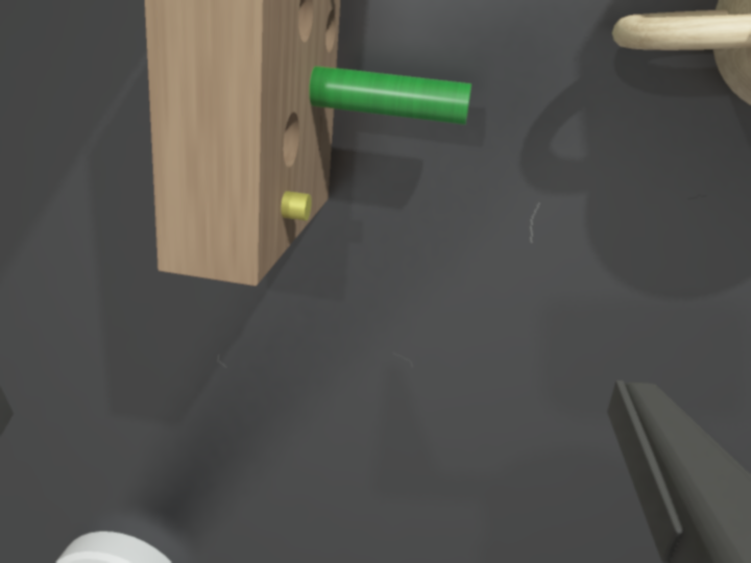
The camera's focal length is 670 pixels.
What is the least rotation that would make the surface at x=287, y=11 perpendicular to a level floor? 0°
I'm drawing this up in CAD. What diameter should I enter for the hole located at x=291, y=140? 20 mm
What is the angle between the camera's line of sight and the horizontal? 64°
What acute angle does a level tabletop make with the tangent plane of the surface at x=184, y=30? 0°
